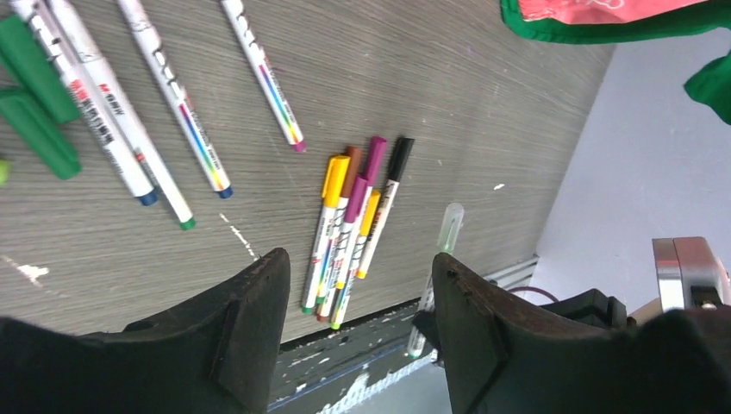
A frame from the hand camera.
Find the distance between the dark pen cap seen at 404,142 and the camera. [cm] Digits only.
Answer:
33.4
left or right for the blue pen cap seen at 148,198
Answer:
left
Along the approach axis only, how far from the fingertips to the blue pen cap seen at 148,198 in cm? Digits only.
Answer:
5.0
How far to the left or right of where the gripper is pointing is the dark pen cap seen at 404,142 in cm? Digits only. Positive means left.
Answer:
-3.8
